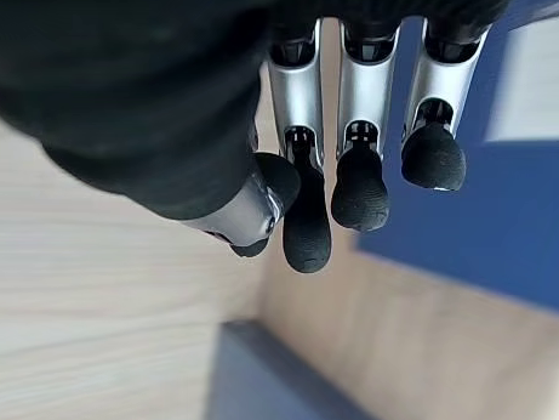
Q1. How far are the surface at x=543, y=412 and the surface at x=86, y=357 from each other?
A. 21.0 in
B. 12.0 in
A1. B

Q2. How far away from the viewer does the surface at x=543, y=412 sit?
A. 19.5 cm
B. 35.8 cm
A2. A

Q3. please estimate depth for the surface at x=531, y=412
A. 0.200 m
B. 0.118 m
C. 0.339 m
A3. A

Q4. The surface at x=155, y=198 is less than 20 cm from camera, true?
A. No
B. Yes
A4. B

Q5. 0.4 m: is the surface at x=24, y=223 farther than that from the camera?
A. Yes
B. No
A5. B

